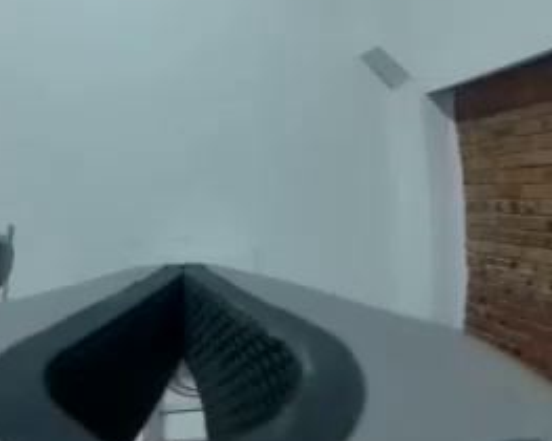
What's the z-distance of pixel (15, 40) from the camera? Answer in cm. 78.7
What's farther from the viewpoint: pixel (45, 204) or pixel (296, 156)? pixel (296, 156)
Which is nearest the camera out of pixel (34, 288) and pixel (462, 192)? pixel (34, 288)
